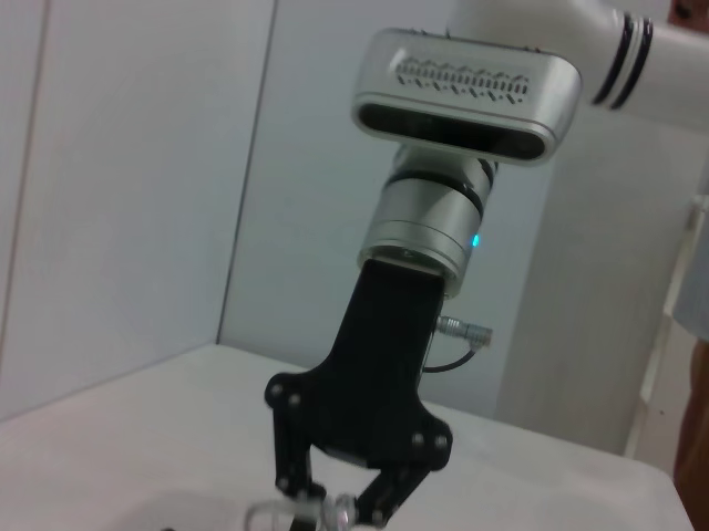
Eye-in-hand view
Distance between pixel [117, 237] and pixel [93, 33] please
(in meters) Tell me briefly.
Straight-line distance, pixel [117, 237] to pixel [93, 33]: 0.191 meters.

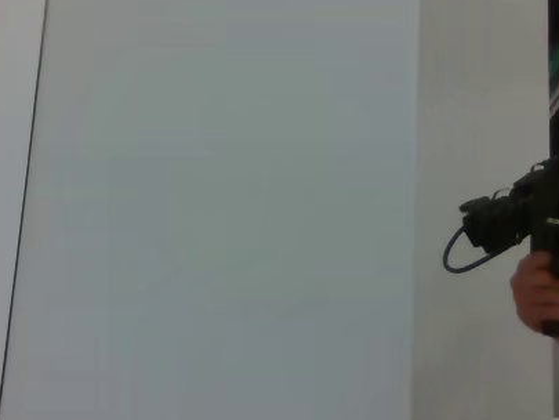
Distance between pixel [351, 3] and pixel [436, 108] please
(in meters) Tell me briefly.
Straight-line distance, pixel [351, 3] to pixel [436, 108]: 0.929 meters.

